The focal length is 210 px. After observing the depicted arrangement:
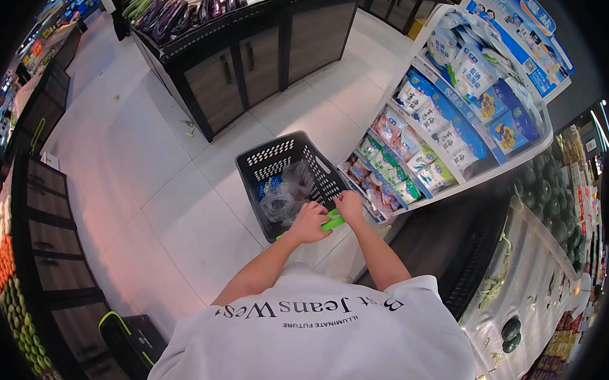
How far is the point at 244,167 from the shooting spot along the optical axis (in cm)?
98.9

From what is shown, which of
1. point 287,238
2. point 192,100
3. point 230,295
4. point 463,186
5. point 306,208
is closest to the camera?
point 230,295

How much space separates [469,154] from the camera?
0.597m

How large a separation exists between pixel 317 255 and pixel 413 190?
751mm

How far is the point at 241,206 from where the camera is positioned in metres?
1.385

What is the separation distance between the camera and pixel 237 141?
1.508 meters

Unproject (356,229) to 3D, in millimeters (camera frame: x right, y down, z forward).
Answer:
(125, 93, 481)

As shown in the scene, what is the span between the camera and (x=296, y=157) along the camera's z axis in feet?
4.129

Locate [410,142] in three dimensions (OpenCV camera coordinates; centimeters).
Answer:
(48.4, -21.8, 85.0)

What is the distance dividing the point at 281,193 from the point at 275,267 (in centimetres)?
78.8

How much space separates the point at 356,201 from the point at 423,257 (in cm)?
67.2

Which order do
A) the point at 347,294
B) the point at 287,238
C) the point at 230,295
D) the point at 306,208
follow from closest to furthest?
the point at 347,294 < the point at 230,295 < the point at 287,238 < the point at 306,208

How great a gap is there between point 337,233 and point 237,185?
77.7 cm

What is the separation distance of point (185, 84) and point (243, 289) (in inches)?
44.08

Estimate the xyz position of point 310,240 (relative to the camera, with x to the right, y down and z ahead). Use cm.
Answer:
(1.6, 12.7, 51.9)

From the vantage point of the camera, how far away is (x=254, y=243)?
1357 mm

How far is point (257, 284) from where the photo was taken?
341 millimetres

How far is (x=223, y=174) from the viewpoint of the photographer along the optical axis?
140.5cm

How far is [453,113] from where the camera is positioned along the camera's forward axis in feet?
1.862

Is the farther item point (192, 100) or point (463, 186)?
point (192, 100)

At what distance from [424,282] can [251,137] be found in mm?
1498

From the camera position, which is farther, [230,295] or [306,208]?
[306,208]
